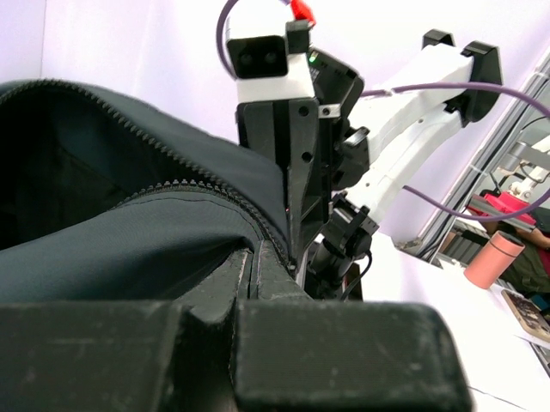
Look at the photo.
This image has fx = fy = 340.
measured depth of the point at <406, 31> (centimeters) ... 69
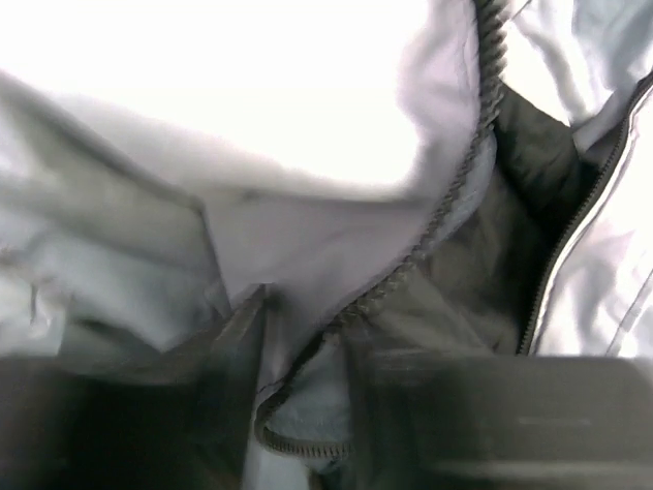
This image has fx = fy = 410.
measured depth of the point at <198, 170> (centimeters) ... 16
